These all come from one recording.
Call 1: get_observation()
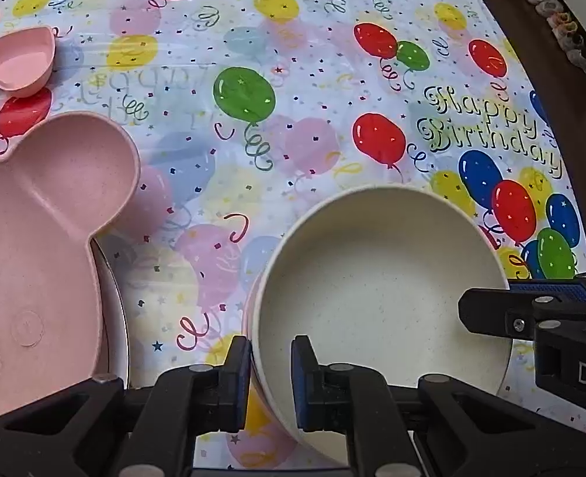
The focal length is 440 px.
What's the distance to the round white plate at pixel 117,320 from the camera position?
About 195 mm from the camera.
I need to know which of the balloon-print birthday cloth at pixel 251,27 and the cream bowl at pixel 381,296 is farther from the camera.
the balloon-print birthday cloth
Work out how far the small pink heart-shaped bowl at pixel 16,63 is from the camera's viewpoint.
It's roughly 279 mm from the lens.
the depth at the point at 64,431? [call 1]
Somewhere near 65 mm.
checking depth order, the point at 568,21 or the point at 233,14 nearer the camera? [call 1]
The point at 233,14 is in front.
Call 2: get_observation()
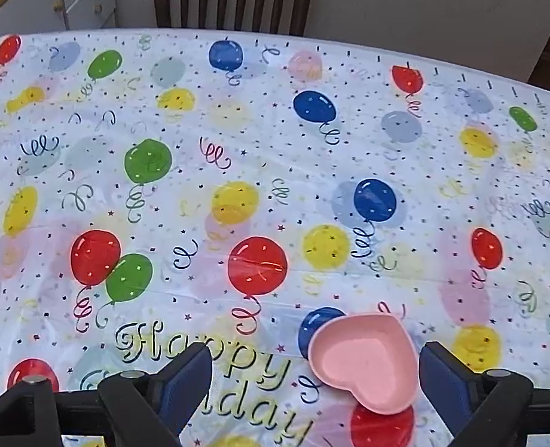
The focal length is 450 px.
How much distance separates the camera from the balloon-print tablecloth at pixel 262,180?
Approximately 384 mm.
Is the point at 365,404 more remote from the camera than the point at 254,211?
No.
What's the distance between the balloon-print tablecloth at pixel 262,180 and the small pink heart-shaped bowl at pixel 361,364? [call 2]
177 mm or so.
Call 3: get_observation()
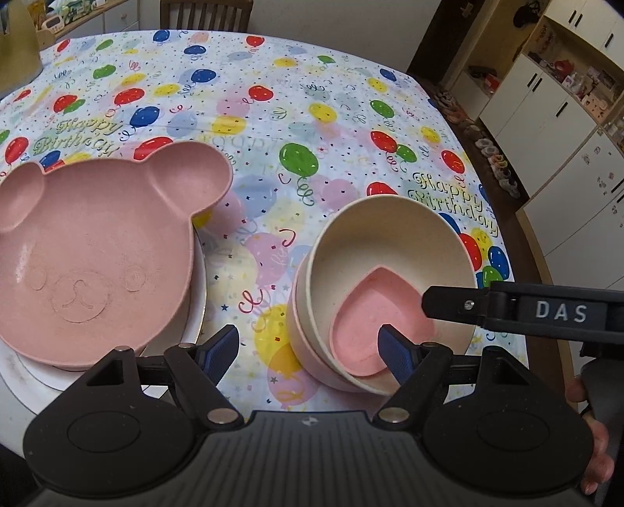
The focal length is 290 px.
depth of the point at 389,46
Somewhere near 1029 mm.
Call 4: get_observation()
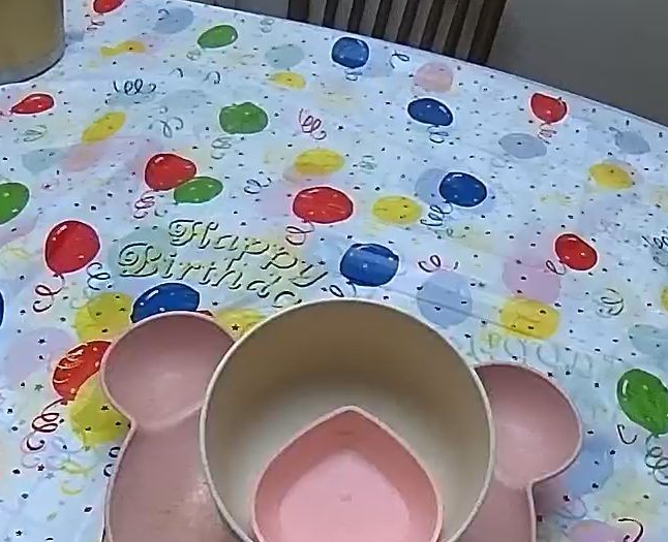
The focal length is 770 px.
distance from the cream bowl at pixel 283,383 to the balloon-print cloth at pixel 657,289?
Looks like 369 mm.
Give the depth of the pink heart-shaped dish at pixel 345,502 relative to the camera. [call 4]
311 mm from the camera.
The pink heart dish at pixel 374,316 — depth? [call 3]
That's 171 mm.
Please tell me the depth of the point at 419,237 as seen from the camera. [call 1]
About 187 mm.
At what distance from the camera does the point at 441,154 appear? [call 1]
Maybe 320 mm.
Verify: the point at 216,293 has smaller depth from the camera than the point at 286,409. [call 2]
No.
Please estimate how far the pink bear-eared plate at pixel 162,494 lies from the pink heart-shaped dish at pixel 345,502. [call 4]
They're about 94 mm apart.
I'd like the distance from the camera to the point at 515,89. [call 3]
Its depth is about 1582 mm.
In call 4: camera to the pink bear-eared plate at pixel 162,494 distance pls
Around 347 mm.
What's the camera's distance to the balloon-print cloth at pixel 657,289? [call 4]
I'd estimate 564 mm.
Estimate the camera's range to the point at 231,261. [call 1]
255 mm from the camera.
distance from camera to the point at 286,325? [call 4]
Roughly 310 mm from the viewpoint.
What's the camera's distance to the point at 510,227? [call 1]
The depth is 307 mm.
